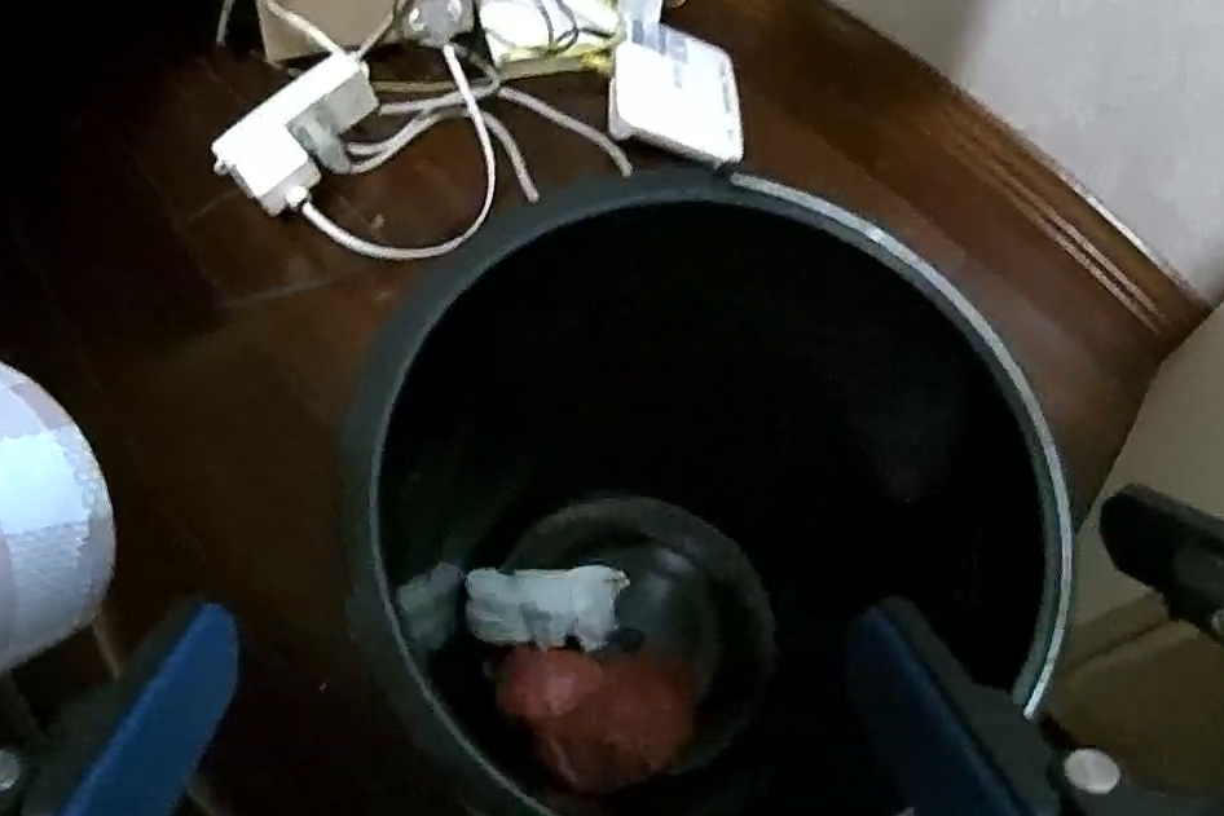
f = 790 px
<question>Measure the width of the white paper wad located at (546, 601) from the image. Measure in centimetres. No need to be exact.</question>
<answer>approximately 4 centimetres</answer>
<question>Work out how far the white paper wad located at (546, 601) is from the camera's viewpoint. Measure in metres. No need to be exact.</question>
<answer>approximately 0.40 metres</answer>
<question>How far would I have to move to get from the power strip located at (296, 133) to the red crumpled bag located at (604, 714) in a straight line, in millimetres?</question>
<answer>approximately 463 millimetres</answer>
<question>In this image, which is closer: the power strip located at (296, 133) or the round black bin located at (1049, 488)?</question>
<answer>the round black bin</answer>
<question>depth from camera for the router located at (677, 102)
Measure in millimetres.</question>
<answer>approximately 610 millimetres</answer>
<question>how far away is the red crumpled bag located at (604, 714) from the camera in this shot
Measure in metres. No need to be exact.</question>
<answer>approximately 0.37 metres</answer>
